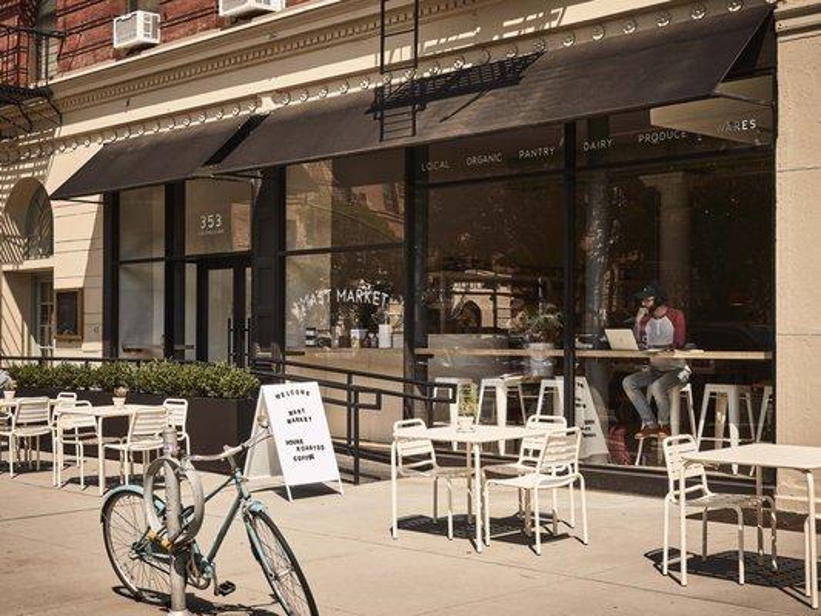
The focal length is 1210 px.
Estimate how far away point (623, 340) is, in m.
12.570
